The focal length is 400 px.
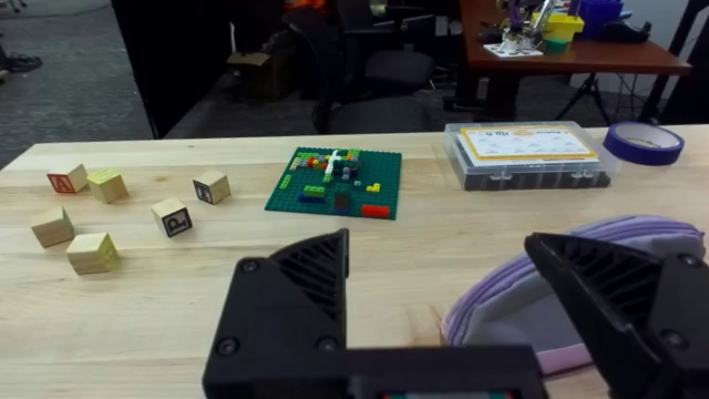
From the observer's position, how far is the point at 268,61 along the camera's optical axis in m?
2.998

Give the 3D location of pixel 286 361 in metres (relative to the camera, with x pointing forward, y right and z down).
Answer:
(0.099, -0.016, 0.038)

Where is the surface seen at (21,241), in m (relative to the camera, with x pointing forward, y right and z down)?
(0.455, -0.372, 0.041)

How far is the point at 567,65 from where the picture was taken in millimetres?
1379

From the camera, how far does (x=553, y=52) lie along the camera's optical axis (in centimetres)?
145.3

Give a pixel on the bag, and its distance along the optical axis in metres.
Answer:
[523,308], 0.286 metres

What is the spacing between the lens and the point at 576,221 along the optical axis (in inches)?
18.47

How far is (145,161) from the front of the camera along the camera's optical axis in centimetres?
59.6

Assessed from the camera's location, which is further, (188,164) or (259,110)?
(259,110)

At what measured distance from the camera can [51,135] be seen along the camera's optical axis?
8.584 feet

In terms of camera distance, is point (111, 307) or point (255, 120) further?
point (255, 120)

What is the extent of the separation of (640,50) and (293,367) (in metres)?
1.864

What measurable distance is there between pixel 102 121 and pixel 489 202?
9.934 ft

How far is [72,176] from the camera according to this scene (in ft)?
1.713

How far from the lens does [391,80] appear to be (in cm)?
205.9

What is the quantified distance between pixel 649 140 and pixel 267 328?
27.71 inches

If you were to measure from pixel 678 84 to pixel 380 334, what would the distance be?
2.712 meters

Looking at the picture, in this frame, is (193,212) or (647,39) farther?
(647,39)
